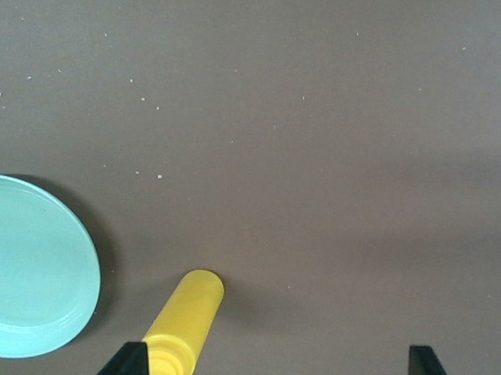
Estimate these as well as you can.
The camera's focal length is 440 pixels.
The axial distance from the jaws to the yellow squeeze bottle is 17.7 cm.
For the fingertips to be even with the mint-green plate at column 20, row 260, the arm must advance 29.4 cm.
The side-to-side move that centers the gripper on the yellow squeeze bottle is 9.5 cm left.
In this image, the mint-green plate sits on the gripper's left.
